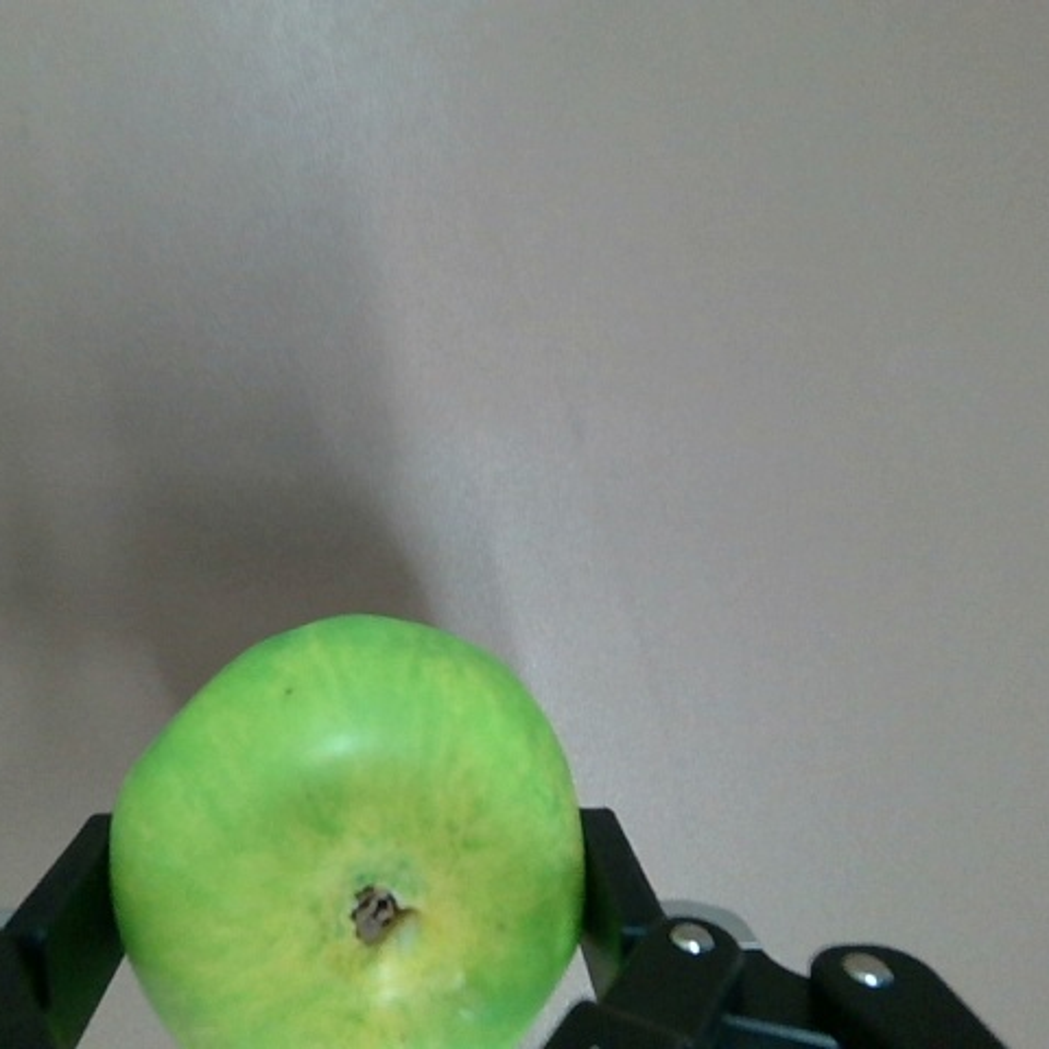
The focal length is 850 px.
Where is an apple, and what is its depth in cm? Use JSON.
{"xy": [348, 853], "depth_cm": 11.3}
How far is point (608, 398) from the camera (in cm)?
24.0
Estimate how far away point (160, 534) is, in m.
0.23
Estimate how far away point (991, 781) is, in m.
0.24
